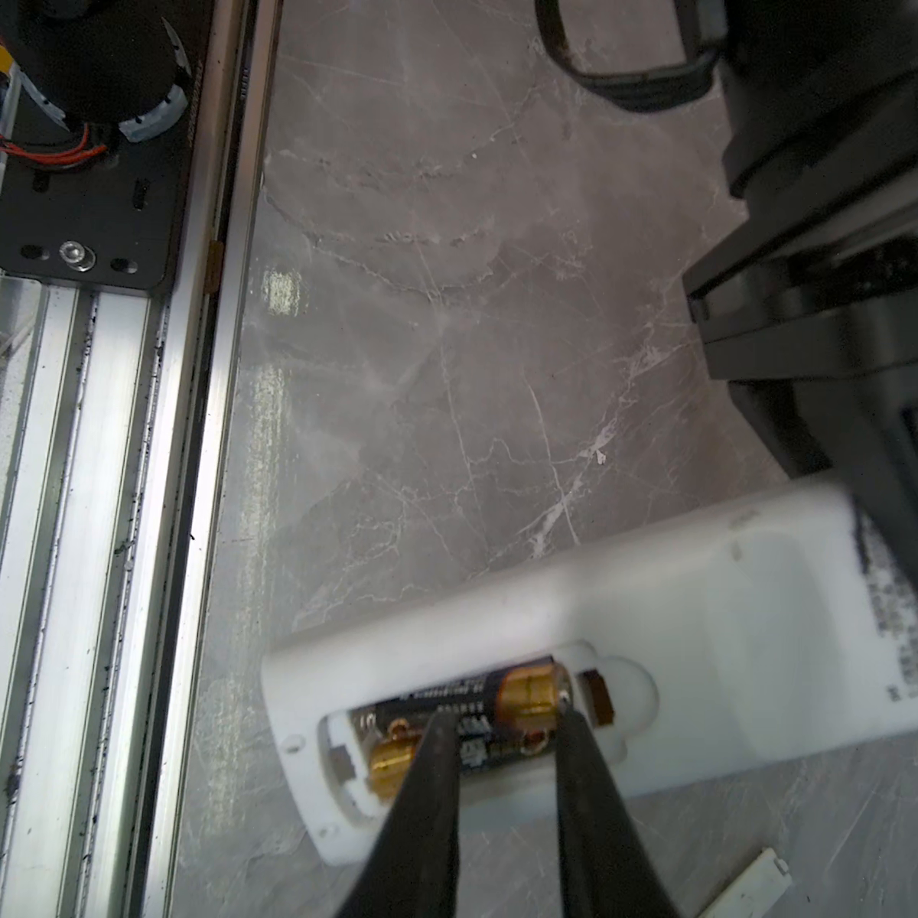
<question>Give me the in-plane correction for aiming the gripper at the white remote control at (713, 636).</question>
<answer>Right by 3.8 cm / up by 1.4 cm.</answer>
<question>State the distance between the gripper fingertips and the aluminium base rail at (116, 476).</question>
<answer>23.6 cm.</answer>
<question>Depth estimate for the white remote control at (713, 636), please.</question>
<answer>9.7 cm.</answer>
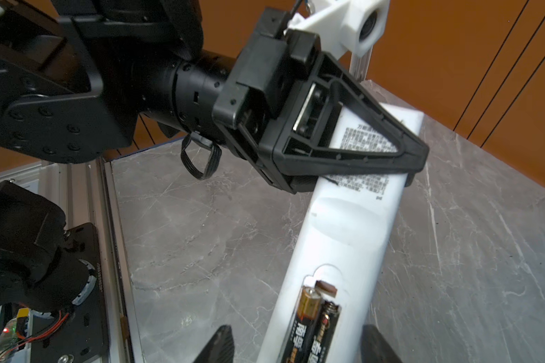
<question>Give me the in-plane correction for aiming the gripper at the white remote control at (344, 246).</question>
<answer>Right by 2.5 cm / up by 1.0 cm.</answer>
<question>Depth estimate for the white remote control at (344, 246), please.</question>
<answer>12.8 cm.</answer>
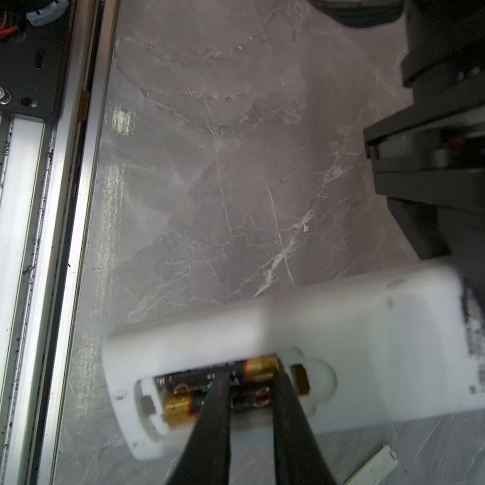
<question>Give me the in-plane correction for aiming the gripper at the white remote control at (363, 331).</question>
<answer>Right by 3.5 cm / up by 2.0 cm.</answer>
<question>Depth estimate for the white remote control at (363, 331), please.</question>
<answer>8.9 cm.</answer>
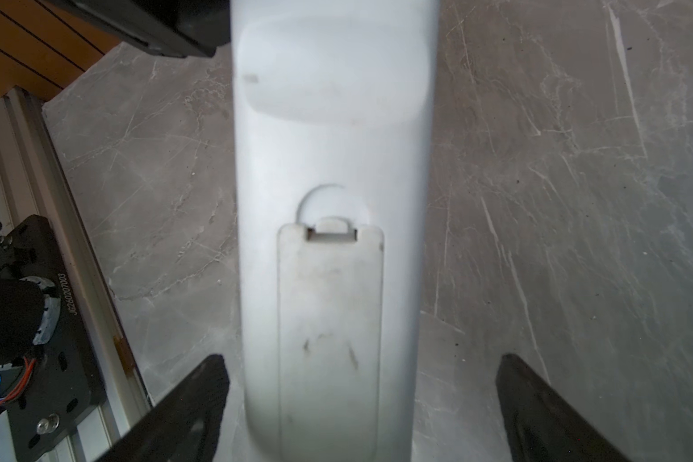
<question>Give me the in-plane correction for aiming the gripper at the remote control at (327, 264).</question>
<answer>Left by 0.8 cm / up by 4.3 cm.</answer>
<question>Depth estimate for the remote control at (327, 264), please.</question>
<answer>7.0 cm.</answer>
